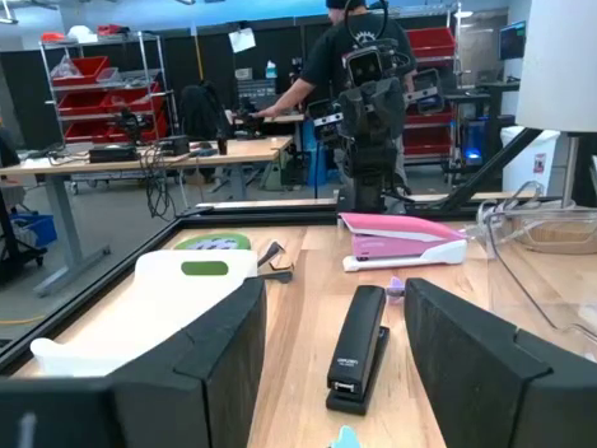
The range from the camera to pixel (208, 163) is 2.14 metres.
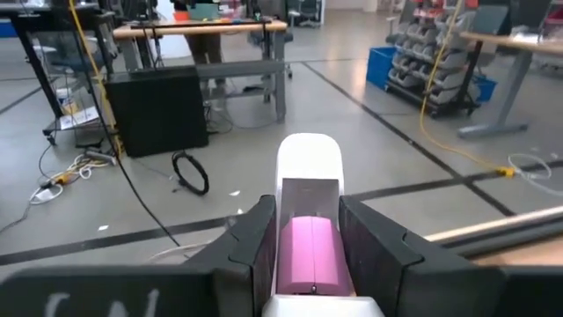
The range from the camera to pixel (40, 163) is 2.04 metres.
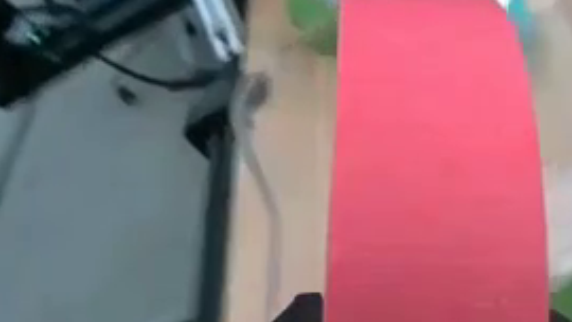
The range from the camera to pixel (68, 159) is 2.45 metres.
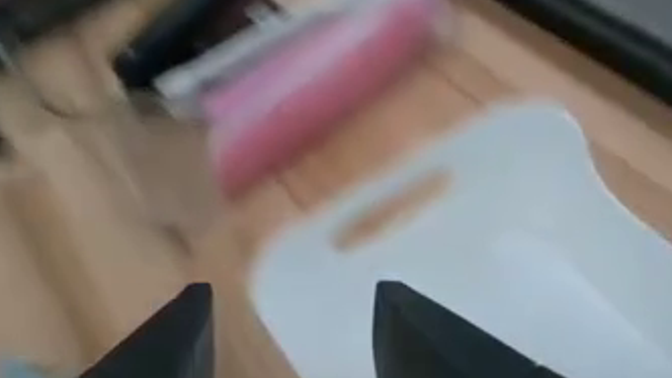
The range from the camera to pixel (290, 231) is 0.24 metres.
